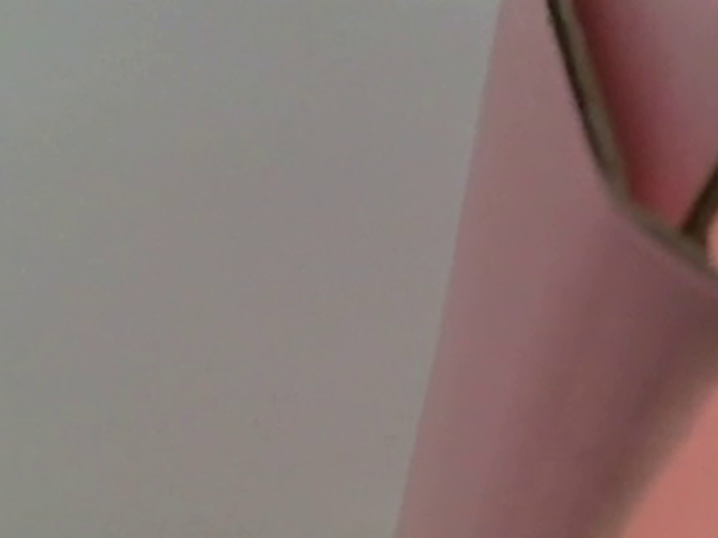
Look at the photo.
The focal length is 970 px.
range to the surface at (256, 526) (inches) = 11.2
the surface at (335, 396) range from camera (inches) = 12.3
deeper object, the surface at (43, 364) vs the surface at (340, 121) = surface at (340, 121)
the surface at (77, 173) camera range (inches) = 12.6
the surface at (124, 300) distance from the surface at (43, 364) (inches) = 1.3
the surface at (89, 153) depth (inches) = 12.8
